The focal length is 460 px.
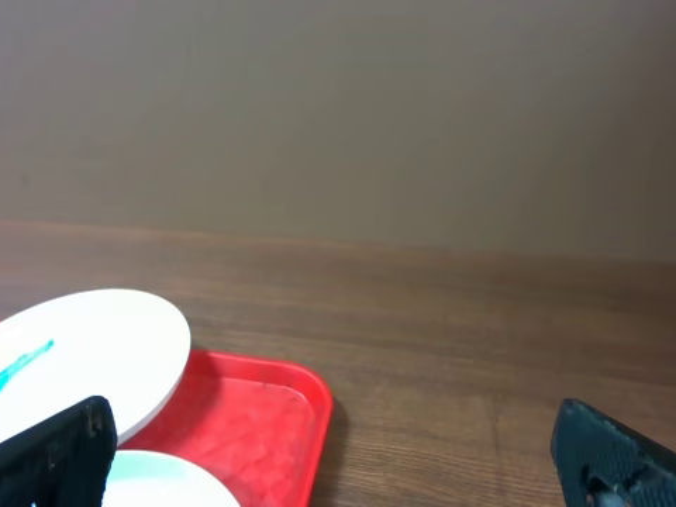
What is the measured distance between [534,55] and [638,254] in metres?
0.282

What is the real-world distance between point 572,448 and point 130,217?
2.226 ft

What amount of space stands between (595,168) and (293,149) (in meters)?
0.363

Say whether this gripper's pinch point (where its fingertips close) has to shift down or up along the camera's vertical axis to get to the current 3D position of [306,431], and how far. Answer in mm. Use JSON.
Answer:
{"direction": "down", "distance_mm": 93}

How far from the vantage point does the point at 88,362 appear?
378 mm

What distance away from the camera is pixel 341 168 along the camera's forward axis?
584 millimetres

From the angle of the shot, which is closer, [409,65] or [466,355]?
[466,355]

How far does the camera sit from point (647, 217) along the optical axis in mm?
551

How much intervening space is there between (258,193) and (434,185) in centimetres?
23.2

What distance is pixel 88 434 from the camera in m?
0.085

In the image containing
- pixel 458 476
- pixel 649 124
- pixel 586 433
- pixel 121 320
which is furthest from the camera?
pixel 649 124

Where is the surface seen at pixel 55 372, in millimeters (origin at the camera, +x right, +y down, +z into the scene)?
(-229, 96, 366)

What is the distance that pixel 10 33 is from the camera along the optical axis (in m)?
0.574

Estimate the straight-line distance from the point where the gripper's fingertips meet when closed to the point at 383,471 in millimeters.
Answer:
234

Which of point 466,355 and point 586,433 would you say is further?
point 466,355

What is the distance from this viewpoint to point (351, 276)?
21.31 inches

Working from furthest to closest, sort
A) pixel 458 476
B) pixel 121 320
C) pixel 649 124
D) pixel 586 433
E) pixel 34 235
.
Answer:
pixel 34 235
pixel 649 124
pixel 121 320
pixel 458 476
pixel 586 433

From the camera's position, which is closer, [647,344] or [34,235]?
[647,344]

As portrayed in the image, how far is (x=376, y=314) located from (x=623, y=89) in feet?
1.194

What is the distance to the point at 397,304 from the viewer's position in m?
0.486

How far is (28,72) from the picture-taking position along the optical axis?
59.3 cm

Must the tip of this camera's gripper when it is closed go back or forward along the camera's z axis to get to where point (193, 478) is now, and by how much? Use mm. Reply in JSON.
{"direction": "forward", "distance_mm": 172}

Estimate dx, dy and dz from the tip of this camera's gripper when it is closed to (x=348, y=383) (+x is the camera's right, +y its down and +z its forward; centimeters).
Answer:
(1.0, 7.2, 28.1)

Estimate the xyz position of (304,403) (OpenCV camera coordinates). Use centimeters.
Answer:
(-2.5, 11.5, 35.2)

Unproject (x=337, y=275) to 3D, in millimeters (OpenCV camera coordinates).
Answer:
(-1, 26, 545)

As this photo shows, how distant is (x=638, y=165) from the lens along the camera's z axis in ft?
1.728

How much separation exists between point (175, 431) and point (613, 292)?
472 millimetres
